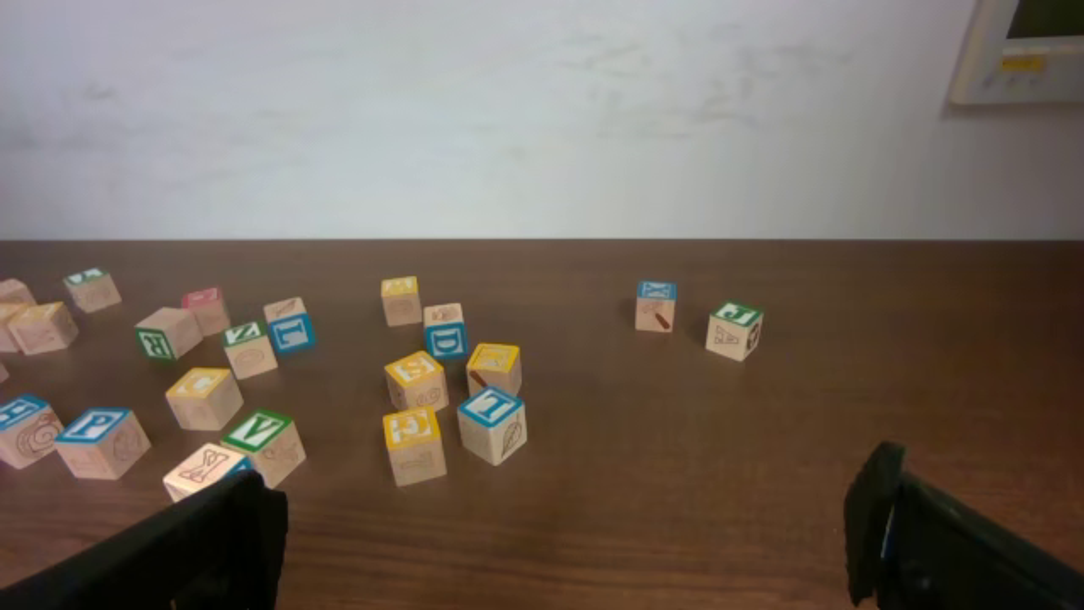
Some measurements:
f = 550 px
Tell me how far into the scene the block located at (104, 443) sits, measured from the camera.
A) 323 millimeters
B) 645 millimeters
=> A
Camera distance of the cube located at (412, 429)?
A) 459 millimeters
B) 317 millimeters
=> B
